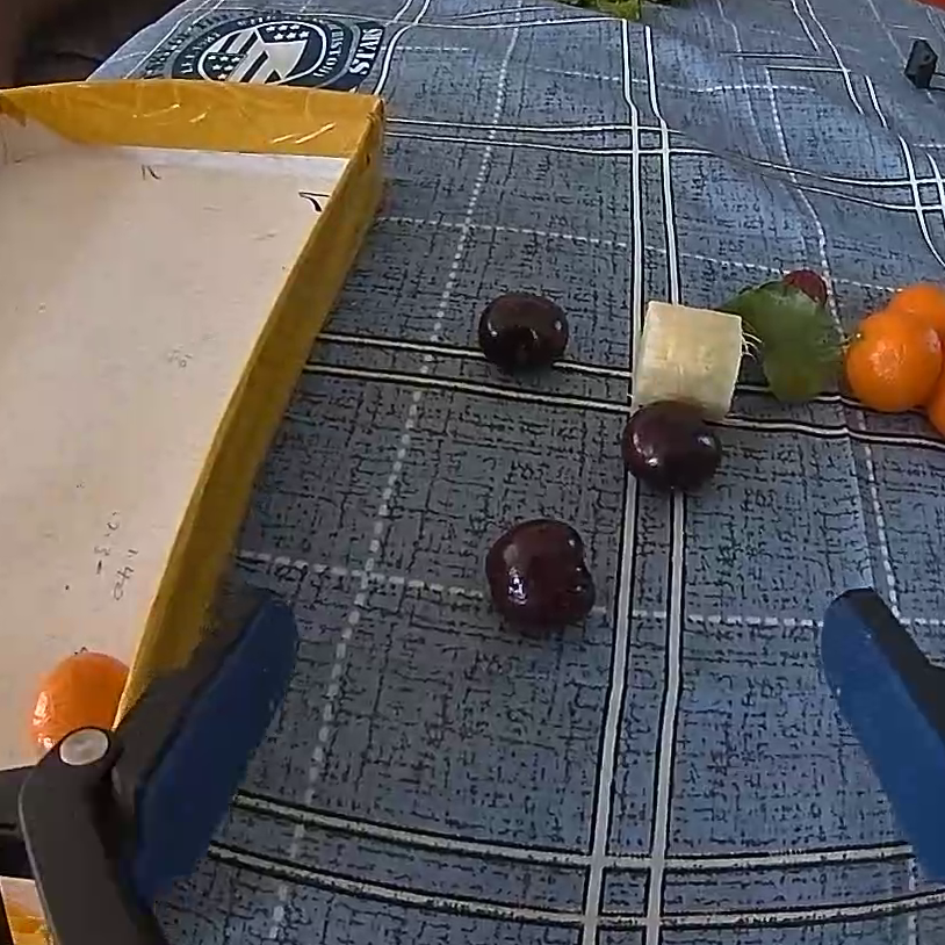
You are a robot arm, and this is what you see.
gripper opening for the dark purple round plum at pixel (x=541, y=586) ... 1.0 in
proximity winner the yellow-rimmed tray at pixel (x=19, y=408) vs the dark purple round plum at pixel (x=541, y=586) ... the dark purple round plum
